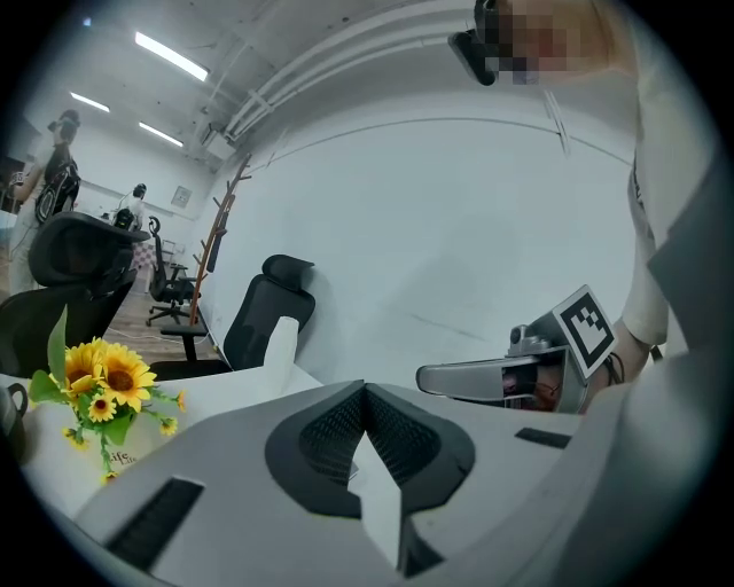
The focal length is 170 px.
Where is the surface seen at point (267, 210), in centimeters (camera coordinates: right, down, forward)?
(-85.1, -71.7, 127.9)

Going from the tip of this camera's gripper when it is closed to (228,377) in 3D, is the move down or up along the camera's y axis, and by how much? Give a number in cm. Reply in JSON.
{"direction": "down", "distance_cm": 17.1}

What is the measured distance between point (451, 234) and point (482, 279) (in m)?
0.20

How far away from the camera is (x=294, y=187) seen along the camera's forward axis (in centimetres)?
114.9

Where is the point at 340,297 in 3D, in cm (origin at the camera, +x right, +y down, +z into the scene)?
(-12.4, 1.8, 78.9)

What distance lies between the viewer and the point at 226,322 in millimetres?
1348

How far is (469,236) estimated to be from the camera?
22.45 inches

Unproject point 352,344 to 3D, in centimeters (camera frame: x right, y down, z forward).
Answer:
(-6.1, 21.9, 72.0)

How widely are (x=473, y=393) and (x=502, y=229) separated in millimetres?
657

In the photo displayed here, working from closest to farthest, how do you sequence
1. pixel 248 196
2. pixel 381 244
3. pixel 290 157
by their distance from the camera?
pixel 381 244 → pixel 290 157 → pixel 248 196

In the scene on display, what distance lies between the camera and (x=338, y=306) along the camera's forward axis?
783mm

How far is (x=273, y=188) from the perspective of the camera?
51.95 inches

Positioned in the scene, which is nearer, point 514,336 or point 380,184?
point 514,336

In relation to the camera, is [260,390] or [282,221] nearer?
[260,390]

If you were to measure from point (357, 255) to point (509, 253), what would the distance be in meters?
0.62

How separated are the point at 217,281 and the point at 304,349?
1.65 m

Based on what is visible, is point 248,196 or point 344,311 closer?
point 344,311

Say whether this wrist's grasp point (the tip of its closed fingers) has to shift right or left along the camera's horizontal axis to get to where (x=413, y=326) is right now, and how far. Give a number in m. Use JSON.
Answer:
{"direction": "right", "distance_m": 0.164}

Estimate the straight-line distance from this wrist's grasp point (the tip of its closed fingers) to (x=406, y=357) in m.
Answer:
0.55

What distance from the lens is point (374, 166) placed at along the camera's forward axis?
2.708 ft

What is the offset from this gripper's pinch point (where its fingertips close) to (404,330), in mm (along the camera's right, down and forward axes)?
(132, 86, 521)

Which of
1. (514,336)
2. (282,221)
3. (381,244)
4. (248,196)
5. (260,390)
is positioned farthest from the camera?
(248,196)

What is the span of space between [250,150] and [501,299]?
400.3 centimetres

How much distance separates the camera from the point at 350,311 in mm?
751

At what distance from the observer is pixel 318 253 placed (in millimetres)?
897

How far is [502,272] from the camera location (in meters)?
0.50

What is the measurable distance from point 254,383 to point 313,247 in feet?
2.41
